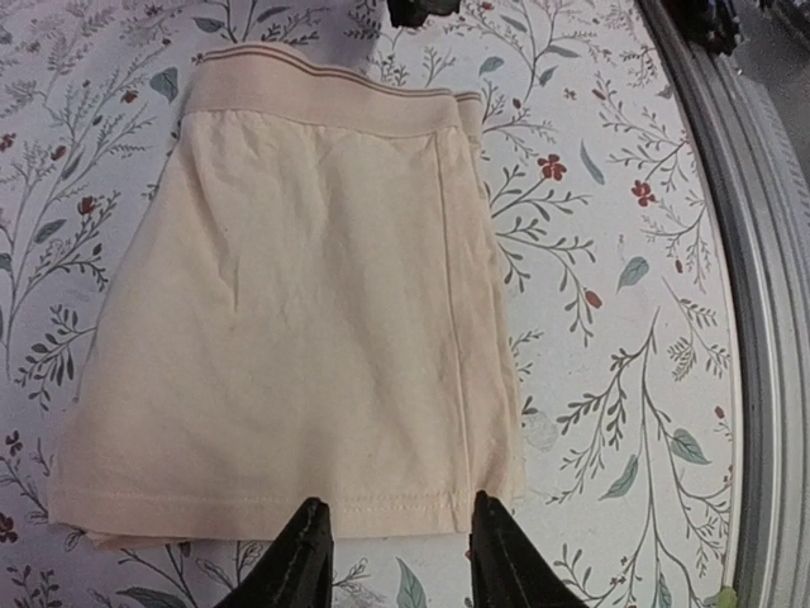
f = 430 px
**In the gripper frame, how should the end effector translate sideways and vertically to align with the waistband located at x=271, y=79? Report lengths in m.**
left by 0.064 and up by 0.103

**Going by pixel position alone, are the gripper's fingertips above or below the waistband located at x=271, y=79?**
below

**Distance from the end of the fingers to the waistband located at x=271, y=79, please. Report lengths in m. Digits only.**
0.194

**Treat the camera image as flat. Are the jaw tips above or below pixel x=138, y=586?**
above

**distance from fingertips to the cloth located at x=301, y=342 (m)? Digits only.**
0.099

